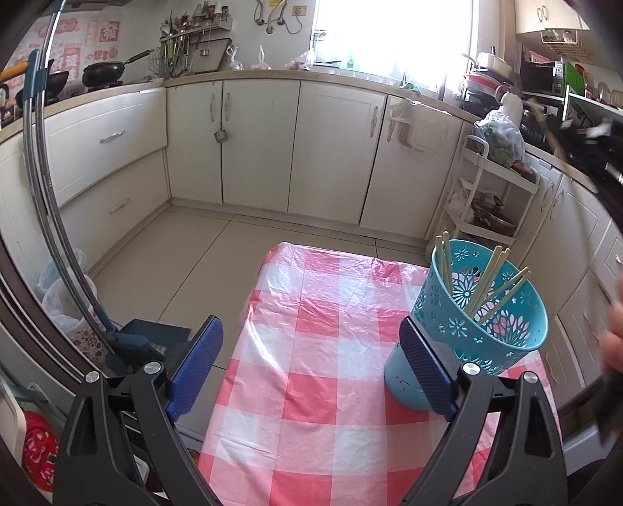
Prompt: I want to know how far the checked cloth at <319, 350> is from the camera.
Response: 26.7 cm.

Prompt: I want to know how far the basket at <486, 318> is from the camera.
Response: 18.6 cm.

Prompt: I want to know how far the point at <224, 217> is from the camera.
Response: 126.4 cm.

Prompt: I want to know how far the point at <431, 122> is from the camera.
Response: 72.4 cm.

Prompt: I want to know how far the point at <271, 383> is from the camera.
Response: 22.4 cm.

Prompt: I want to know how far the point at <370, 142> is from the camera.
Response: 94.3 cm.

